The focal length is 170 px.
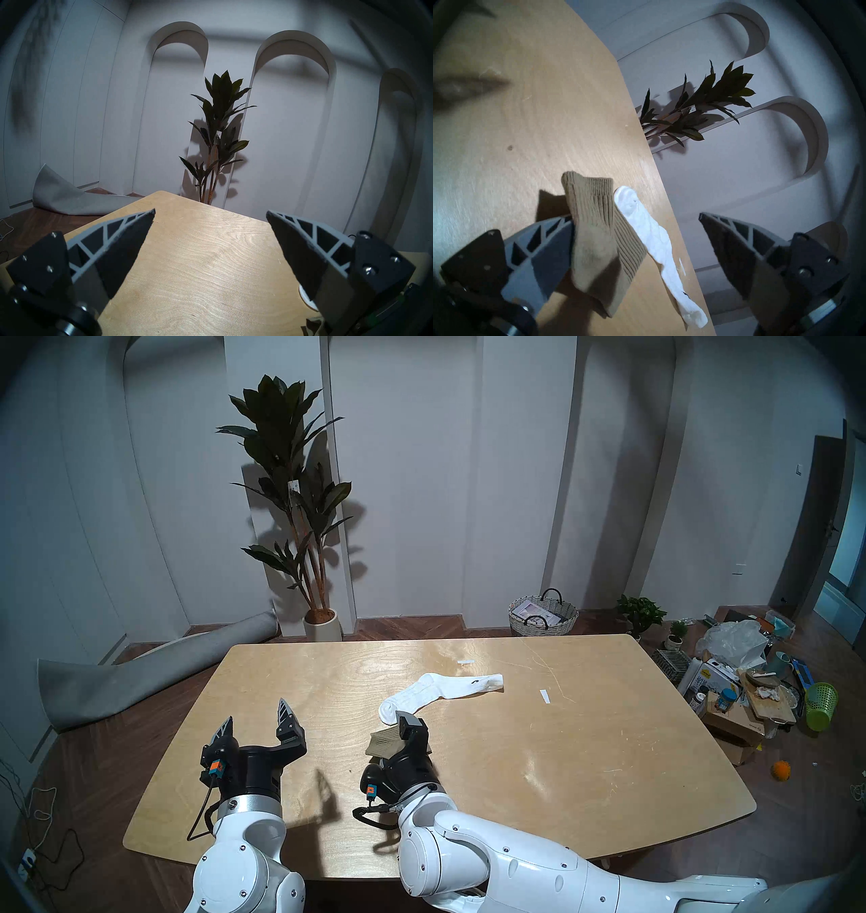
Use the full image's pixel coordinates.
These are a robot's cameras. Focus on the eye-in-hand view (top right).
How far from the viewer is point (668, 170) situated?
1.87m

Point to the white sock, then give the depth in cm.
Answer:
[658, 239], 28.1 cm

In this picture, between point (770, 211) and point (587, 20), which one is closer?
point (770, 211)

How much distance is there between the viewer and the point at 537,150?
0.13m

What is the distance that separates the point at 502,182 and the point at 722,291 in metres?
2.33

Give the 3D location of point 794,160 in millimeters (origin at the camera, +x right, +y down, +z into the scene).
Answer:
(1516, -73, 1479)

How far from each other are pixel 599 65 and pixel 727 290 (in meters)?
2.33

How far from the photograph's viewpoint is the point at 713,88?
1.29m

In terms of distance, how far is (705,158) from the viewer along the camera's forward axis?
5.741ft

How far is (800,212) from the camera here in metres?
1.30

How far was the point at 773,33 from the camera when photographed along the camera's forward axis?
1.31 metres

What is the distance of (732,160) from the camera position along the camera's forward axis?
166.8 cm

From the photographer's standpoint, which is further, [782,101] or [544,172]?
[782,101]

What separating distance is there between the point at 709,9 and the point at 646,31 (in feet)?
2.60

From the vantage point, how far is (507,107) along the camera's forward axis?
11.4 cm

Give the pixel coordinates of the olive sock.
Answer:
(595,222)

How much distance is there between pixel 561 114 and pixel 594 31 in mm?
2473

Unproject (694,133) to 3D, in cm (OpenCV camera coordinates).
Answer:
(44.9, -31.5, 152.5)

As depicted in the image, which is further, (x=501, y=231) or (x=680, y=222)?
(x=680, y=222)
